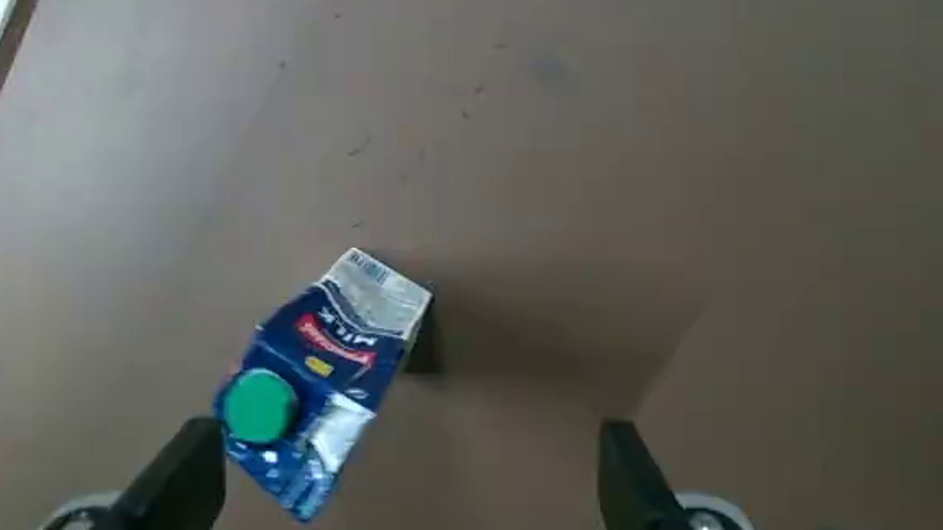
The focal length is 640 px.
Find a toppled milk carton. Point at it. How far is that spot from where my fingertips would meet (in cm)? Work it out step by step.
Where the fingertips would meet: at (416, 427), depth ≈ 15.6 cm
Toppled milk carton: at (305, 391), depth ≈ 29.8 cm
Forward = object depth − fingertip depth = 29.8 − 15.6 = 14.2 cm
Right of the fingertips ≈ -6.0 cm
Down from the fingertips ≈ 3.3 cm
Total distance = √(forward² + right² + down²) = √(14.2² + (-6.0)² + 3.3²) = 15.8 cm
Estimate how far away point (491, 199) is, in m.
0.473
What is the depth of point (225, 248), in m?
0.492
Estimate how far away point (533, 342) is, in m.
0.479
